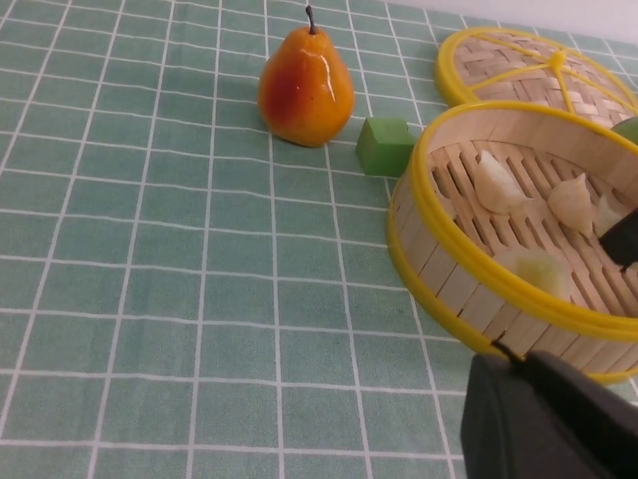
As for the spot at pixel <373, 325> and the spot at pixel <320, 84>, the farther away is the spot at pixel <320, 84>.
In this image, the depth of the spot at pixel <576, 125> is roughly 504 mm.
The nearer to the camera, of the spot at pixel <173, 24> and the spot at pixel <79, 229>, is the spot at pixel <79, 229>.
The range from the camera to the spot at pixel <146, 400> is 320 mm.
The distance between the camera and the spot at pixel <189, 170> comes out to 453 mm.
